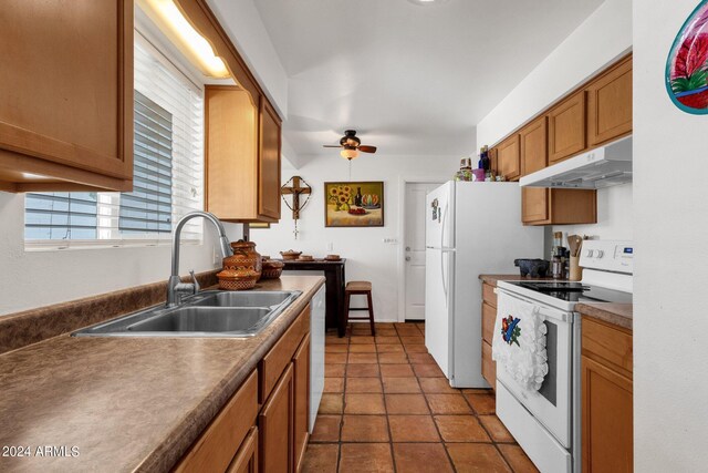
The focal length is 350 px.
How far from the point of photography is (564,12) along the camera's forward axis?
193 centimetres

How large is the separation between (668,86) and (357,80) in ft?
7.04

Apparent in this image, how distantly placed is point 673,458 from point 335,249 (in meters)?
4.20

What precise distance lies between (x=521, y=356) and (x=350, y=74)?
2192 mm

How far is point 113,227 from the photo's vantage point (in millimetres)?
1325

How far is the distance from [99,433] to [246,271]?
145 cm

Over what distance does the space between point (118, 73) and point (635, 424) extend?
1.62 meters

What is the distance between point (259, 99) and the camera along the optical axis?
2146mm

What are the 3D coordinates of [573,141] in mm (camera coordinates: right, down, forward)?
(1363, -591, 2201)

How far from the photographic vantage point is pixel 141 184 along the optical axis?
5.06ft

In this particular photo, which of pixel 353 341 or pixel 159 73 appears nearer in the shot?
pixel 159 73

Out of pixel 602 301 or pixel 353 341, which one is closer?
pixel 602 301

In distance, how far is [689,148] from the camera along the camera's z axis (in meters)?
0.86

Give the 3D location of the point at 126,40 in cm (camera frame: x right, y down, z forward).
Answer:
(-53, -46, 83)

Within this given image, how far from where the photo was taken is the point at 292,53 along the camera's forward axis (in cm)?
235

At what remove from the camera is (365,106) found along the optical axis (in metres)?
3.25

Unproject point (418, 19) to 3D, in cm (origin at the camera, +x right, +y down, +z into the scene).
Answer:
(36, -122, 199)

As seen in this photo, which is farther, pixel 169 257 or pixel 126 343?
pixel 169 257

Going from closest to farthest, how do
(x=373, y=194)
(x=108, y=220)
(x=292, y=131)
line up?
(x=108, y=220) → (x=292, y=131) → (x=373, y=194)

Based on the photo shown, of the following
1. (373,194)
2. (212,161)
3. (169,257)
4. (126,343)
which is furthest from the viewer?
(373,194)

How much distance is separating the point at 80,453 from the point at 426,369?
3.01 metres

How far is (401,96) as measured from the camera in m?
3.05

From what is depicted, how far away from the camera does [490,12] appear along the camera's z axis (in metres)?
1.92
